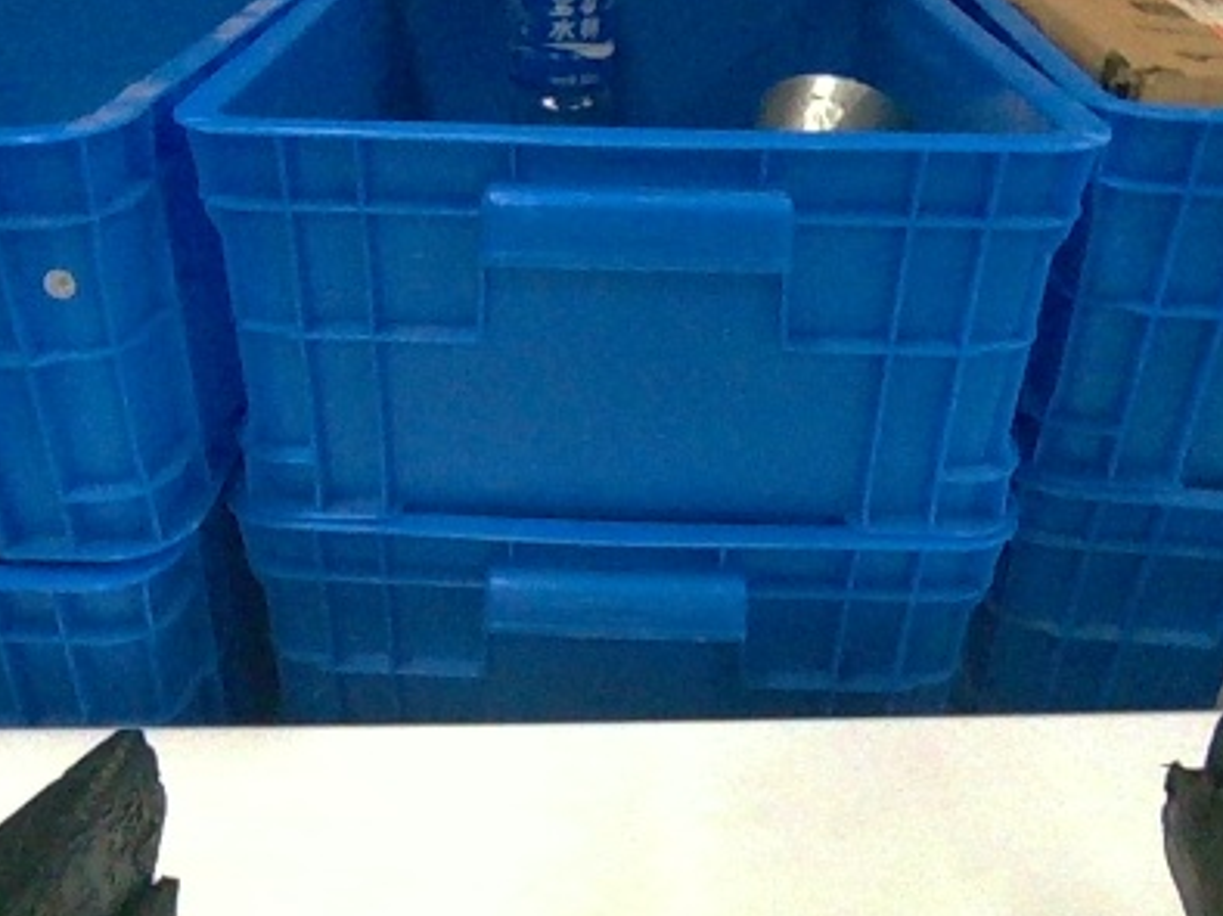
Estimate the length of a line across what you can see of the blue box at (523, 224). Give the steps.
Physical span ~ 29.2 cm
Opposite edges: (212, 216), (1059, 240)
Span in pixels = sqrt((1059 - 212)**2 + (240 - 216)**2) = 847 px
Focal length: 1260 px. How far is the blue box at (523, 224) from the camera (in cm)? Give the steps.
Distance = focal length * physical span / span in pixels = 1260 * 29.2 / 847 = 43.4 cm
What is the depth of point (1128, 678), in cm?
57.5
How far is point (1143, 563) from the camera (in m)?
0.540
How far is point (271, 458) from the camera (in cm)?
48.4
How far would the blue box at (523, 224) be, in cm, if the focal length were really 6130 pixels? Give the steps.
Distance = focal length * physical span / span in pixels = 6130 * 29.2 / 847 = 211.3 cm
